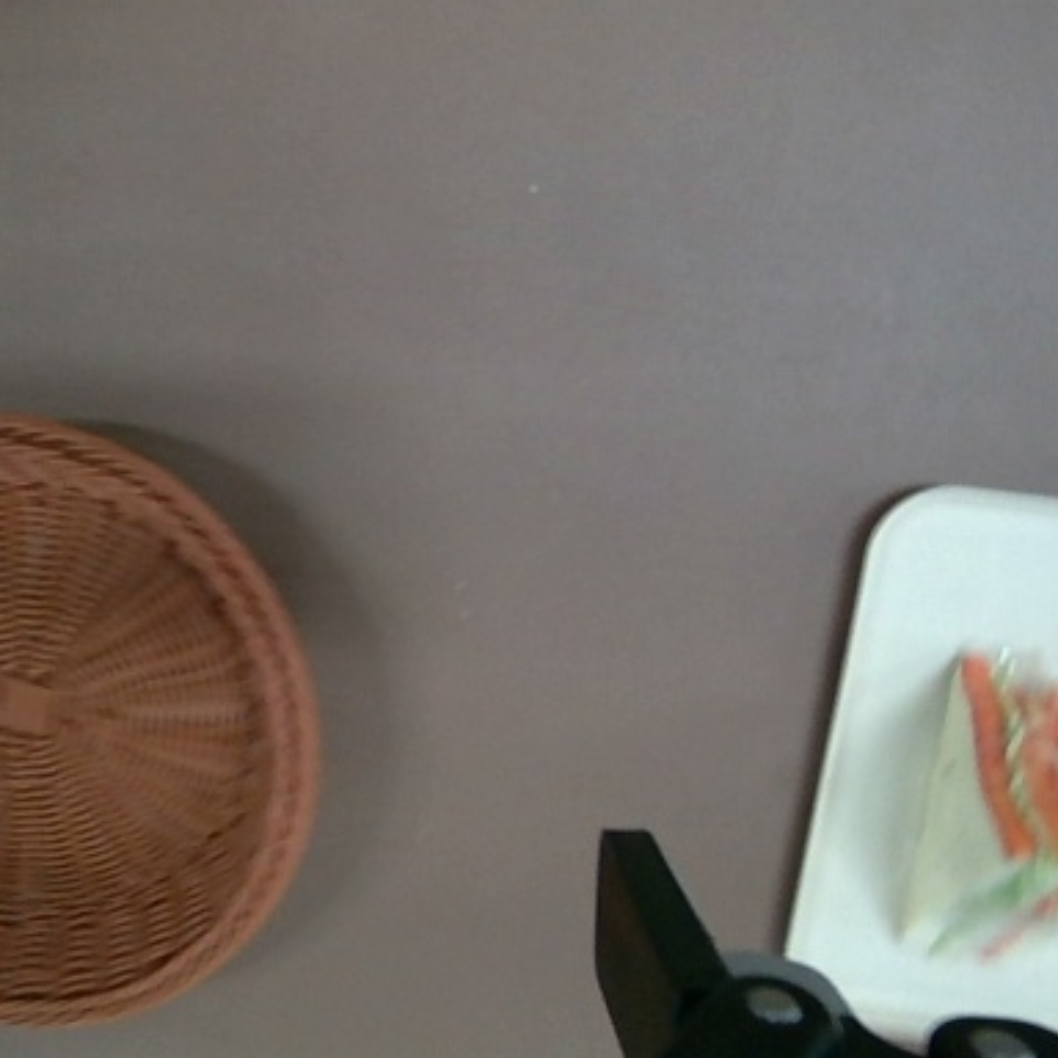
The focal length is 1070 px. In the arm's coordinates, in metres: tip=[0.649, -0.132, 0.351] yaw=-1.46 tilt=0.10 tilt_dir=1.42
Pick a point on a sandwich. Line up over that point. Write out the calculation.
Sandwich: pixel (1023, 803)
Where the gripper would land: (414, 506)
Offset right in the picture ≈ 0.244 m
Offset up in the picture ≈ -0.106 m
Picture right, in the arm's axes = (cos(yaw), sin(yaw)) = (cos(-1.46), sin(-1.46)) = (0.111, -0.994)
Picture up, in the arm's axes = (-sin(yaw), cos(yaw)) = (0.994, 0.111)
Move = offset right × picture right + offset up × picture up = 0.244 × (0.111, -0.994) + (-0.106) × (0.994, 0.111) = (-0.078, -0.254) m
Target = tip + move = (0.649, -0.132) + (-0.078, -0.254) = (0.571, -0.386) m
Distance to move = √((-0.078)² + (-0.254)²) = 0.266 m
Lined up to begin with (within 0.02 m)? 0.266 ≥ 0.02, so no
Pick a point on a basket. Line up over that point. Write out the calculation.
Basket: pixel (9, 714)
Where the gripper would land: (414, 506)
Offset right in the picture ≈ -0.197 m
Offset up in the picture ≈ -0.102 m
Picture right, in the arm's axes = (cos(yaw), sin(yaw)) = (cos(-1.46), sin(-1.46)) = (0.111, -0.994)
Picture up, in the arm's axes = (-sin(yaw), cos(yaw)) = (0.994, 0.111)
Move = offset right × picture right + offset up × picture up = -0.197 × (0.111, -0.994) + (-0.102) × (0.994, 0.111) = (-0.123, 0.184) m
Target = tip + move = (0.649, -0.132) + (-0.123, 0.184) = (0.526, 0.052) m
Distance to move = √((-0.123)² + 0.184²) = 0.221 m
Lined up to begin with (within 0.02 m)? 0.221 ≥ 0.02, so no
